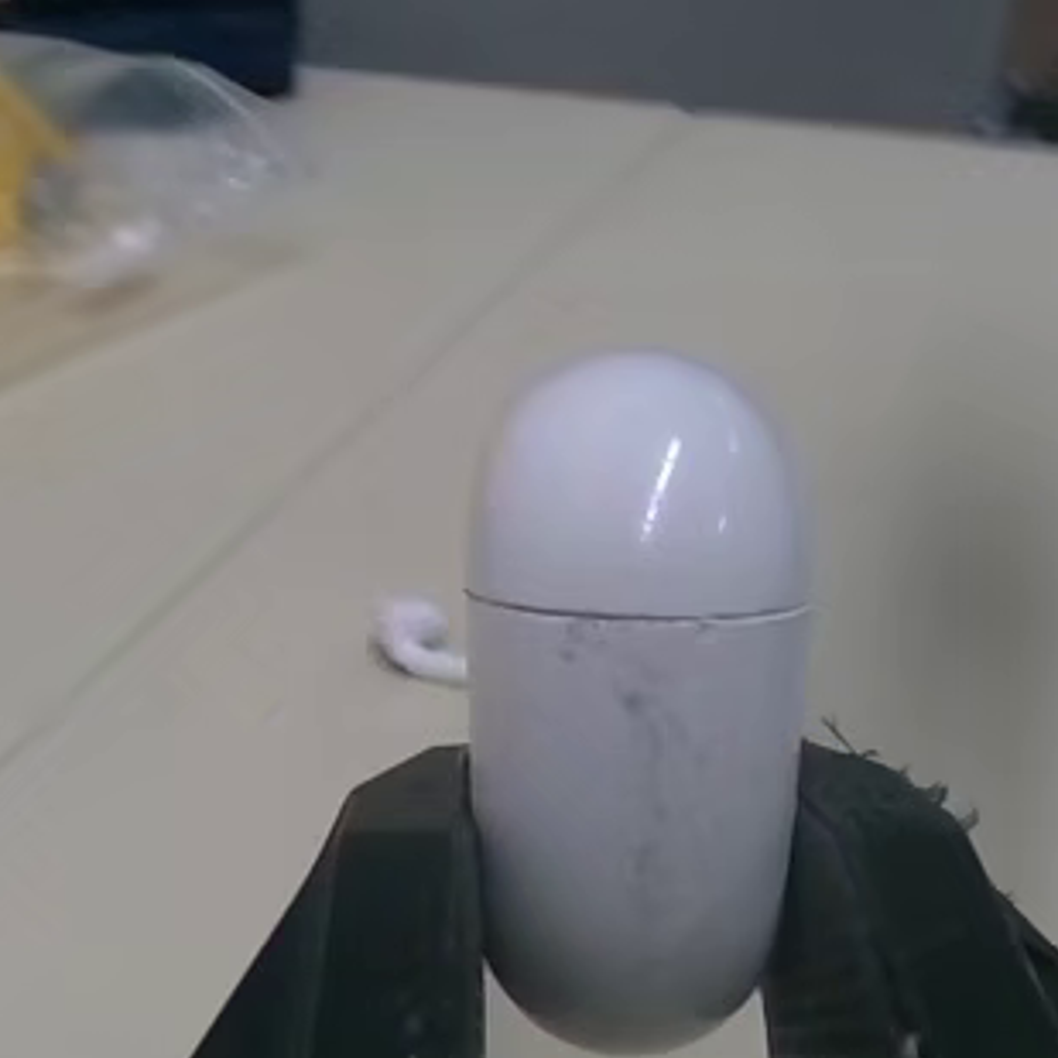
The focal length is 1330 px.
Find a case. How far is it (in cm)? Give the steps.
Position in the image: (638, 710)
Opposite edges: (638, 354), (638, 1052)
Span in the image = 1052 - 354 = 698 px
Real span ≈ 4.1 cm
Distance from the camera = focal length · real span / span in the image = 1330 · 4.1 / 698 = 7.8 cm
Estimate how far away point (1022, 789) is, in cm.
24.8
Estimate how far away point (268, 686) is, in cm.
27.8
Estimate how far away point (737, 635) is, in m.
0.074
